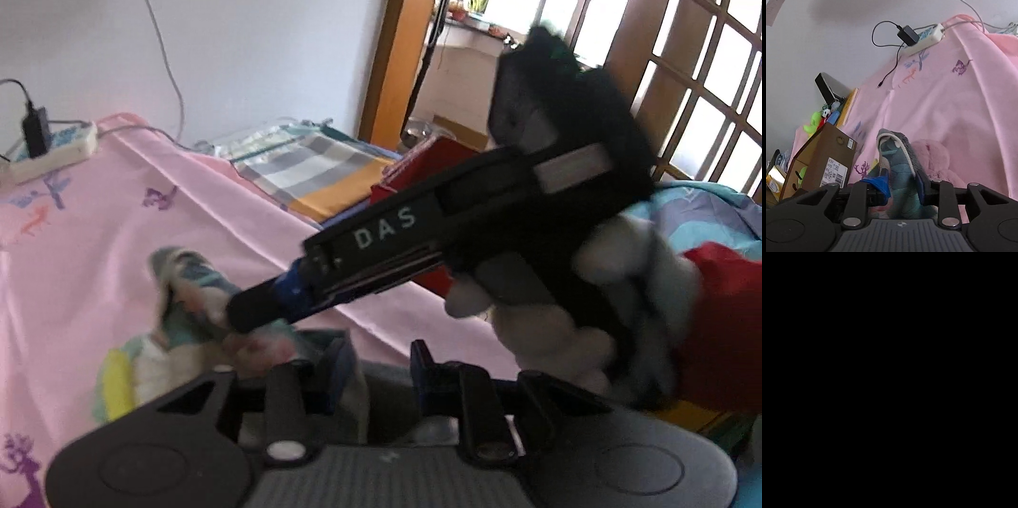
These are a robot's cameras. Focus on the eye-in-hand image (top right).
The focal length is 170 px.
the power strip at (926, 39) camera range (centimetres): 49
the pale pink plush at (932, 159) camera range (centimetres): 16
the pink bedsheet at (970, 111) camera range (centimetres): 24
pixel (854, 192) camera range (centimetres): 8
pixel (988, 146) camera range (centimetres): 19
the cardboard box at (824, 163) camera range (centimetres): 37
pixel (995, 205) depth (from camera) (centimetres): 6
